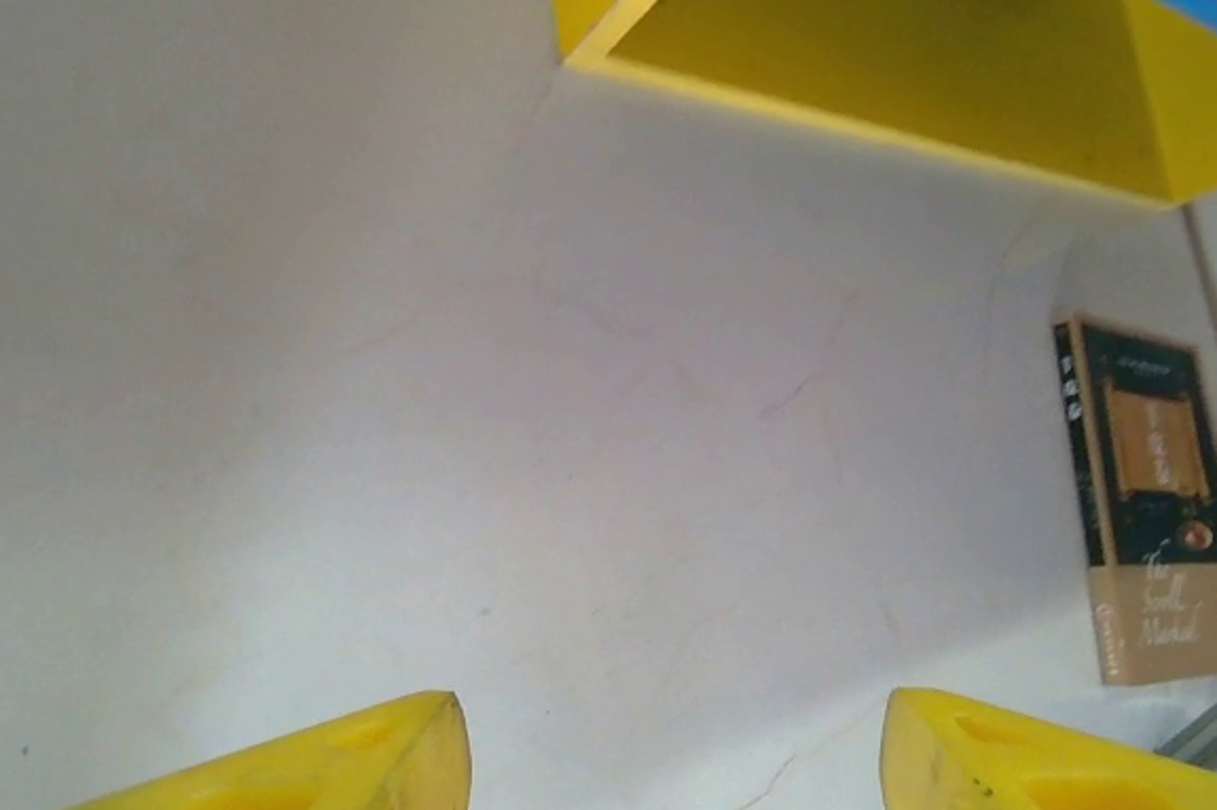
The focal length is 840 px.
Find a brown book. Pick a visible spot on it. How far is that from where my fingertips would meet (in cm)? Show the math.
Where the fingertips would meet: at (675, 731), depth ≈ 9.4 cm
Brown book: at (1175, 593), depth ≈ 47.7 cm
Ahead = object depth - fingertip depth = 47.7 - 9.4 = 38.3 cm
Right of the fingertips ≈ 29.6 cm
Down from the fingertips ≈ 6.4 cm
Straight-line distance = √(ahead² + right² + down²) = √(38.3² + 29.6² + 6.4²) = 48.8 cm
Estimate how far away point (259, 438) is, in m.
0.228
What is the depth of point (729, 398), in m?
0.330
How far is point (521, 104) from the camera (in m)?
0.300
